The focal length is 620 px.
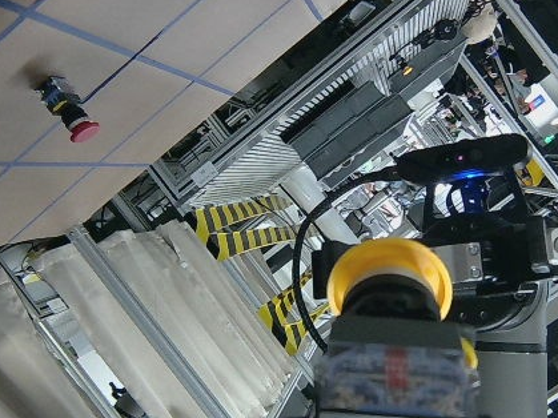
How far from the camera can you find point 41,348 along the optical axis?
232.8 centimetres

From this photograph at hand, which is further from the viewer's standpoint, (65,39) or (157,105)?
(157,105)

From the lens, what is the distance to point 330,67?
1872 mm

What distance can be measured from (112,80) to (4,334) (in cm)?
167.5

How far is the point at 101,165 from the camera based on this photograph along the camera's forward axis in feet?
3.905

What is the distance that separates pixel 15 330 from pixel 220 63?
1.600 metres

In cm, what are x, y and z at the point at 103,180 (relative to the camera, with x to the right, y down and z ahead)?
(-34.7, -5.6, 127.0)

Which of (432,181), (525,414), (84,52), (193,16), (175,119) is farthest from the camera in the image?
(175,119)

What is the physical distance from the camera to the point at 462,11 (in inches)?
91.01

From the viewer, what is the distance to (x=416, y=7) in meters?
1.849

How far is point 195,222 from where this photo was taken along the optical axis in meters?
2.292

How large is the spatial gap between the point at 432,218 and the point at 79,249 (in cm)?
120.9

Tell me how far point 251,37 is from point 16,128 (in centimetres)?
43.6

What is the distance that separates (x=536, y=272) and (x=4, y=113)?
691mm

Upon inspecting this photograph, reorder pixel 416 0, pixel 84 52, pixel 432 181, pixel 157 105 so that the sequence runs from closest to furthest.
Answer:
pixel 432 181 → pixel 84 52 → pixel 157 105 → pixel 416 0

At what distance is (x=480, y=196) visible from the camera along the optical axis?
38.4 cm

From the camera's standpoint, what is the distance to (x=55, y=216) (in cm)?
127.1

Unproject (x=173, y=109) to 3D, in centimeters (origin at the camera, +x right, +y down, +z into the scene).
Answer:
(-19.2, -18.3, 117.2)

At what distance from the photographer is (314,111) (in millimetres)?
2057

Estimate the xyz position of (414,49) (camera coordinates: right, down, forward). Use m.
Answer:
(0.507, -0.594, 2.288)

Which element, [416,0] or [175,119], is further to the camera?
[416,0]

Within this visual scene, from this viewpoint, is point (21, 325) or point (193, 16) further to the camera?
point (21, 325)

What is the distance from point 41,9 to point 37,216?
0.624 meters
